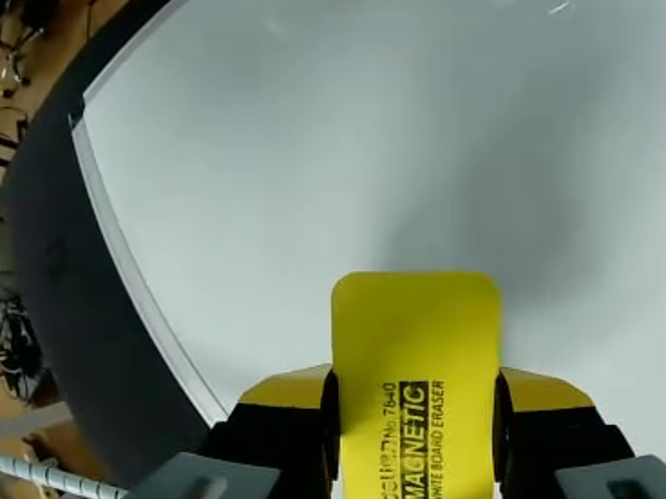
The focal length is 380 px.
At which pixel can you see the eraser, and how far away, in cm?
(413, 425), 9.5 cm

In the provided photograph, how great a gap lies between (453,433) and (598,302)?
4.29 inches

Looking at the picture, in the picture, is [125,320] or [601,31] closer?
[601,31]

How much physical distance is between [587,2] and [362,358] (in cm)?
21.8

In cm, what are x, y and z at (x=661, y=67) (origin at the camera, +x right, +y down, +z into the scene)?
(17.6, -9.8, 13.3)

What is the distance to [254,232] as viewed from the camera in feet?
0.632

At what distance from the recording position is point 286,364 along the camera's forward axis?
0.612 ft

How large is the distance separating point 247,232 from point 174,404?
11.9cm

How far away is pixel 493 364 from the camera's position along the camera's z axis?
0.306 feet

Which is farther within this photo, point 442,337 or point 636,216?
point 636,216

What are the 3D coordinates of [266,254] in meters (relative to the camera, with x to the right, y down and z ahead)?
(-0.033, 0.003, 0.190)

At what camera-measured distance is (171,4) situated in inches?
8.81

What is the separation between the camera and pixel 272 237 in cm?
19.0

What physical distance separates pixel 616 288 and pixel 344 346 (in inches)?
5.30

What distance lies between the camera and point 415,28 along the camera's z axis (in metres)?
0.173

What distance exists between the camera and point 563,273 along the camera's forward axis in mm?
151

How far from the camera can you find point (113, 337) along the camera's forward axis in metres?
0.224

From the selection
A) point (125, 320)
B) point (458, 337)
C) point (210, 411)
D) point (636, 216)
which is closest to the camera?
point (458, 337)
